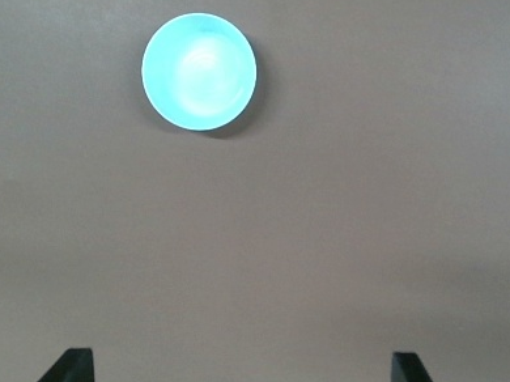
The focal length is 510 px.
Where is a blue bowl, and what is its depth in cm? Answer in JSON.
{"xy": [200, 66], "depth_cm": 55.8}
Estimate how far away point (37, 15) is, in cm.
56.2
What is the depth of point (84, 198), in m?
0.59
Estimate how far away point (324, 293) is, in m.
0.59
